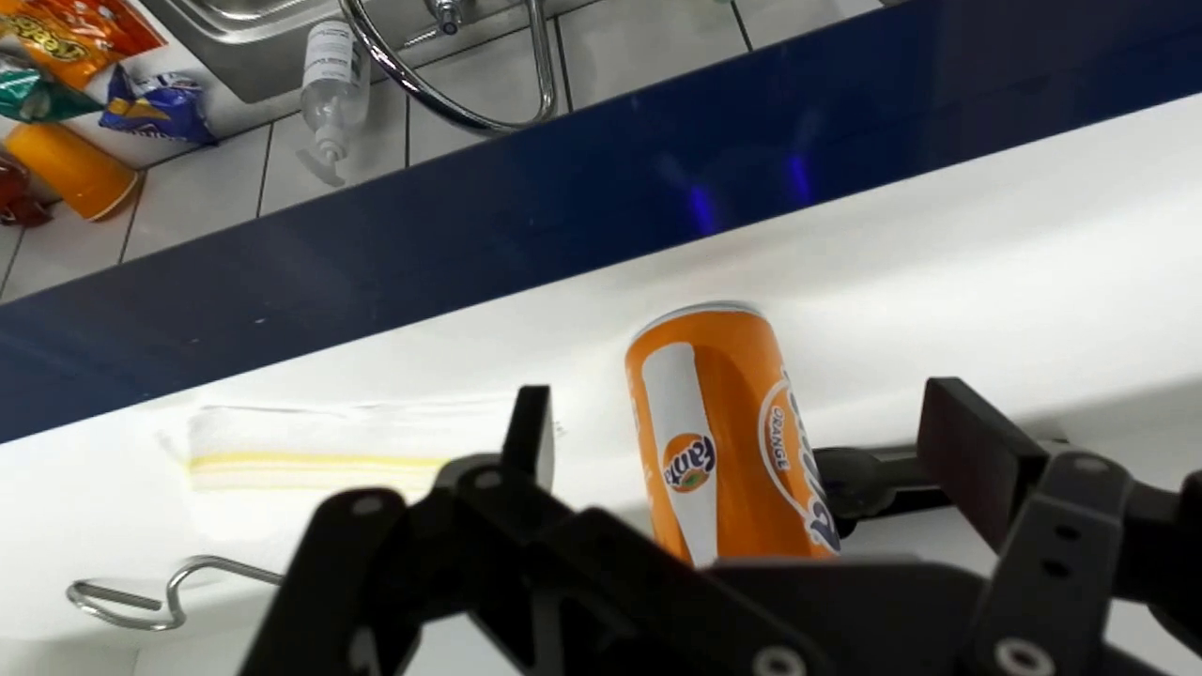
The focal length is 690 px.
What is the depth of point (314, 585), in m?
0.089
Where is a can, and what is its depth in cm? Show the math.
Position in the image: (715, 431)
Edge pixels: (639, 453), (801, 424)
Span in the image = √((801 − 639)² + (453 − 424)²) = 165 px
Actual span ≈ 5.4 cm
Depth = focal length × actual span / span in the image = 690 × 5.4 / 165 = 22.6 cm
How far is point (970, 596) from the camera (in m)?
0.087
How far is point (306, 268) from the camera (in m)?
0.252
